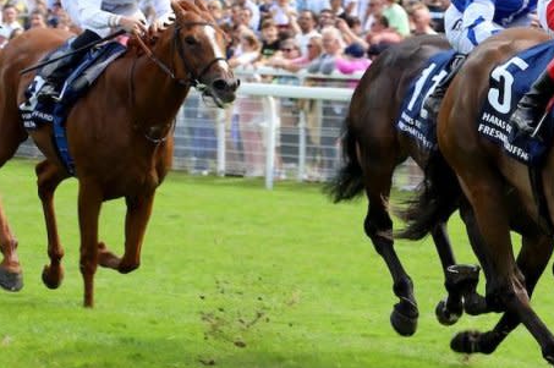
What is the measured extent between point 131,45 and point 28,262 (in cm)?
384

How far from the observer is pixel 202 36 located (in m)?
17.4

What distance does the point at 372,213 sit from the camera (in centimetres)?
1853

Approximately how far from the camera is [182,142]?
1320 inches

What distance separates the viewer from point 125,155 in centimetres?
1800

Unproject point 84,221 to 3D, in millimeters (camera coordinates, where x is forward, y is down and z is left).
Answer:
(18243, 204, 1032)

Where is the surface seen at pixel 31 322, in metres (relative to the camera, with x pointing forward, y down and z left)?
(17.54, 0.71, 1.27)

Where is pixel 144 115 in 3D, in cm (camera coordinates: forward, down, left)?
(1793, -36, 70)

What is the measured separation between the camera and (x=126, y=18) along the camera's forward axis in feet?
59.3

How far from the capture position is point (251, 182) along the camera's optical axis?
3229 centimetres

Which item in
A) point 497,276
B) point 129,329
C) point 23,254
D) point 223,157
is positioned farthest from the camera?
point 223,157

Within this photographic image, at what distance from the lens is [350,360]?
1622 cm

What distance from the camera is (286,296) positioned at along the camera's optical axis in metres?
19.8

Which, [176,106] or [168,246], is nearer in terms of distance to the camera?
[176,106]

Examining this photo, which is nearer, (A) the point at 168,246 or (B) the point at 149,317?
(B) the point at 149,317

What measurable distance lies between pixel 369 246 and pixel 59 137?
5678 millimetres

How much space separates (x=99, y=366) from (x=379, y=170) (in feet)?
11.1

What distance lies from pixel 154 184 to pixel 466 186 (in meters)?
3.39

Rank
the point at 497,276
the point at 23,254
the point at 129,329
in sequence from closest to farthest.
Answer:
the point at 497,276 < the point at 129,329 < the point at 23,254

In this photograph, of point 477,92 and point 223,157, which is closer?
point 477,92

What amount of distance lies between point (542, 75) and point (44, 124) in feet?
19.6

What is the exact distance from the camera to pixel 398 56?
18420 mm

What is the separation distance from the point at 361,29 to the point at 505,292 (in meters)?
19.6
